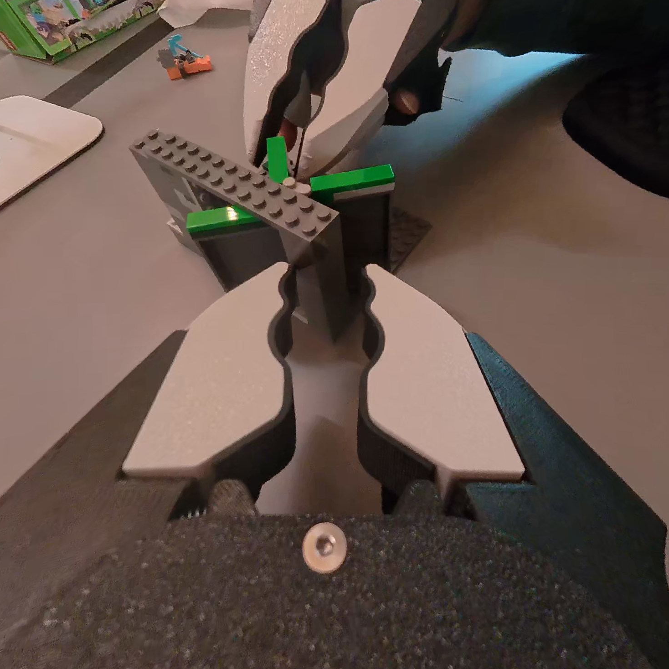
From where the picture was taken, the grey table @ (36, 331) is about 20.8 cm away.
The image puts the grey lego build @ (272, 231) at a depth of 13.6 cm.
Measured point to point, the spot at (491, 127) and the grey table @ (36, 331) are 32.7 cm apart.
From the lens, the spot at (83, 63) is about 38.2 cm away.
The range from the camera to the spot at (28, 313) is 21.5 cm.
